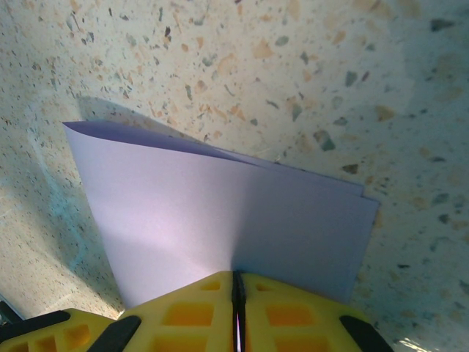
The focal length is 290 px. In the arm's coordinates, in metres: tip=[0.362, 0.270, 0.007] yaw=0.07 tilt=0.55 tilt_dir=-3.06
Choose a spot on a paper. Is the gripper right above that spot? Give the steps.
Paper: at (186, 210)
Spot straight below the gripper: (240, 284)
Error right in the image ≈ -0.017 m
Error up in the image ≈ 0.025 m
Image right, in the arm's axes = (cos(yaw), sin(yaw)) = (cos(0.07), sin(0.07)) = (0.998, 0.070)
Image up, in the arm's axes = (-sin(yaw), cos(yaw)) = (-0.070, 0.998)
Move = error right * image right + error up * image up = -0.017 * (0.998, 0.070) + 0.025 * (-0.070, 0.998) = (-0.019, 0.024) m
Target = tip + move = (0.362, 0.270) + (-0.019, 0.024) = (0.343, 0.294) m
Distance to move = sqrt((-0.019)^2 + 0.024^2) = 0.031 m
Lined up (within 0.02 m)? 0.031 >= 0.02, so no
